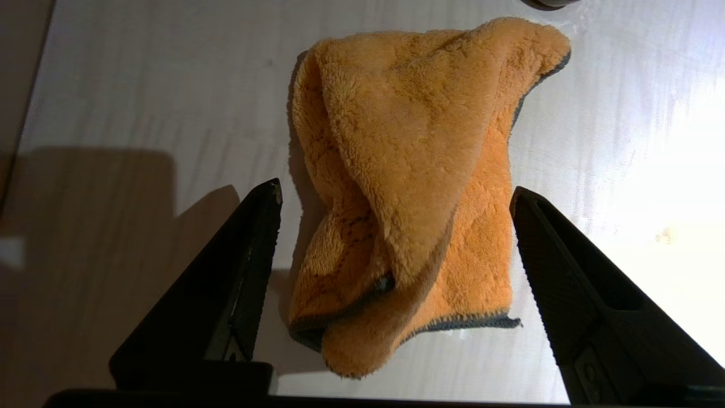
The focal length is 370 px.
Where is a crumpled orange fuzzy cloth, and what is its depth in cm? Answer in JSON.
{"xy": [407, 187], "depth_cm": 13.1}
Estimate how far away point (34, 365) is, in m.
0.150
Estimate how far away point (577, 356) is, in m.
0.080
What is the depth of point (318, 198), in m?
0.182
